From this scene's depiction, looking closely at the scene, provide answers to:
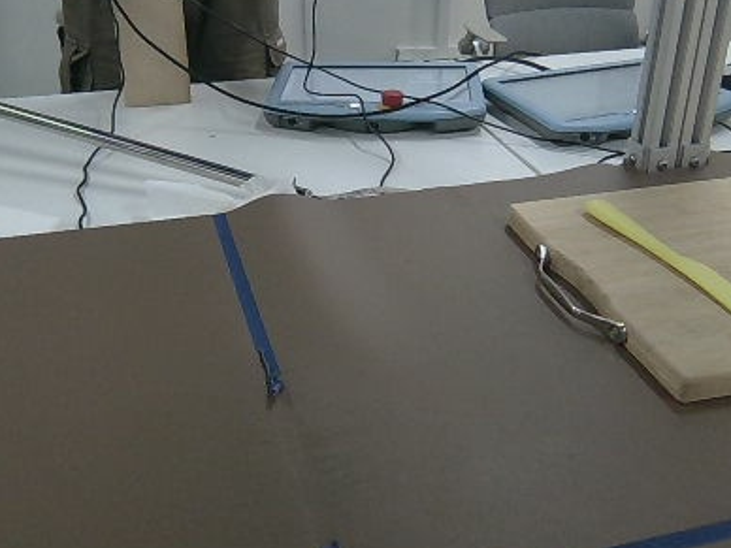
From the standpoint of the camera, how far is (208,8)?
4.962 feet

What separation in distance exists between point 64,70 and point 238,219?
103.7cm

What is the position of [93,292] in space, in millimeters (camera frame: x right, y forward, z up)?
(-183, 589, -13)

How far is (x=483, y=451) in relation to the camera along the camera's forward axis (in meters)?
0.454

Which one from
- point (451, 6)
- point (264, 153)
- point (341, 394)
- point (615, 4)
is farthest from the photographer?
point (451, 6)

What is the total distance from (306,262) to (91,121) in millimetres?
679

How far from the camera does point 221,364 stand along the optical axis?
0.518 metres

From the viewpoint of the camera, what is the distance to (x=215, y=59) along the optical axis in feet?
5.153

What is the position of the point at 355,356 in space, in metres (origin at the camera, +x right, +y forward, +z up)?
(-0.006, 0.526, -0.050)

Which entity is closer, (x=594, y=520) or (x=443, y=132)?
(x=594, y=520)

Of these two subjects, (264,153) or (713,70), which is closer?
(713,70)

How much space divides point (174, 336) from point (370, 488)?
0.588 feet

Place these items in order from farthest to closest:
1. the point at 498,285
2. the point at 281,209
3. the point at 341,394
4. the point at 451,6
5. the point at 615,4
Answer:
the point at 451,6 > the point at 615,4 > the point at 281,209 > the point at 498,285 > the point at 341,394

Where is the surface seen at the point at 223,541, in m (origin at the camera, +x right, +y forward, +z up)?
(-0.065, 0.401, -0.121)

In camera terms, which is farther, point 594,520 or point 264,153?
point 264,153

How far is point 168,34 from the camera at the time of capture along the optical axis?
1.200m

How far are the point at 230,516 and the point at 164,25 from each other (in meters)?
0.929

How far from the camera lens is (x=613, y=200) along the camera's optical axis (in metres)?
0.676

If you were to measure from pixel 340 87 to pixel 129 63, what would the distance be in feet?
0.961

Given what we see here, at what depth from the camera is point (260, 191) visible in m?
0.911

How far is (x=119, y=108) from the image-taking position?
122.5 centimetres

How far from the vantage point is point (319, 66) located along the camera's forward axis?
128.7cm

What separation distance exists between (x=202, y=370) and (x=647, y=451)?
9.83 inches
